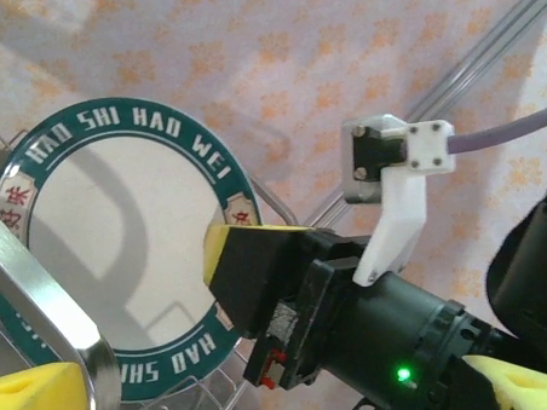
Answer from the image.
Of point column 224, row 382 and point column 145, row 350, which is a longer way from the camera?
point column 224, row 382
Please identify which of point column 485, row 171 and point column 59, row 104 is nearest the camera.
point column 59, row 104
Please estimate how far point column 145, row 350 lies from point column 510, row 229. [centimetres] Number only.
64.3
